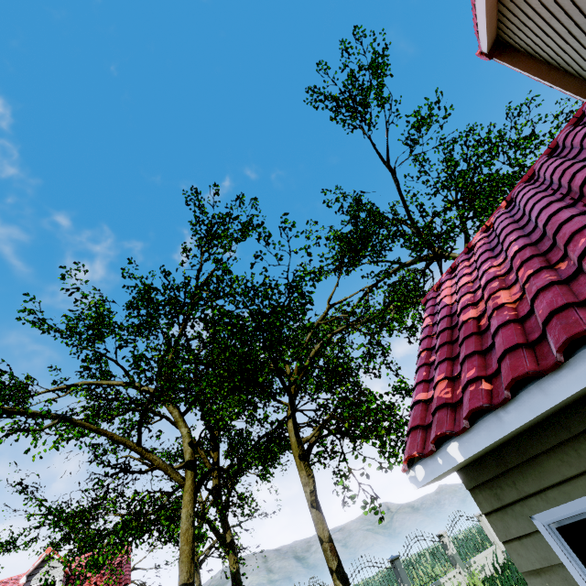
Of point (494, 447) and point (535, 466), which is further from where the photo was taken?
point (494, 447)

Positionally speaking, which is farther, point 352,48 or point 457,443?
point 352,48

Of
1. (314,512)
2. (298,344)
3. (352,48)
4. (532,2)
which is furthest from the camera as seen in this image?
(352,48)

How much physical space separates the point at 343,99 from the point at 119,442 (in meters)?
28.3

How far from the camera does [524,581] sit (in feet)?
34.6

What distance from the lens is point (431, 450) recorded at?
3346 mm

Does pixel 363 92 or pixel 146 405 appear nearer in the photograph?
pixel 146 405

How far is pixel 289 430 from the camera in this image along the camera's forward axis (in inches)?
525

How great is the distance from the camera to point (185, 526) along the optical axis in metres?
10.4

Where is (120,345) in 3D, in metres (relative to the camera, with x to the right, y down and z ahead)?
(-5.91, 1.80, 10.04)

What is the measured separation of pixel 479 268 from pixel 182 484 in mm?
12766

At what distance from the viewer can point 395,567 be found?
12.8m

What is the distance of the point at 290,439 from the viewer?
13.1 m

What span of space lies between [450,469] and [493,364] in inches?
48.8

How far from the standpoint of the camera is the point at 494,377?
3070 millimetres

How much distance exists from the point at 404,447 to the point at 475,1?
13.3 metres

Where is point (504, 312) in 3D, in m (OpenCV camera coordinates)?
(2.49, 0.23, 3.44)

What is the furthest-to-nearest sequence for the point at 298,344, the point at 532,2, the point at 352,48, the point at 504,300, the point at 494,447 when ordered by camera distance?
the point at 352,48
the point at 298,344
the point at 532,2
the point at 504,300
the point at 494,447

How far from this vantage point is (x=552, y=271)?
3125 millimetres

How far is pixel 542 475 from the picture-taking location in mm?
2859

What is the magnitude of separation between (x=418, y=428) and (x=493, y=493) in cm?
93

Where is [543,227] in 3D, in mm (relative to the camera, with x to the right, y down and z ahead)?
(3238, -847, 3789)

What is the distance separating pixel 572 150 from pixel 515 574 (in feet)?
49.1
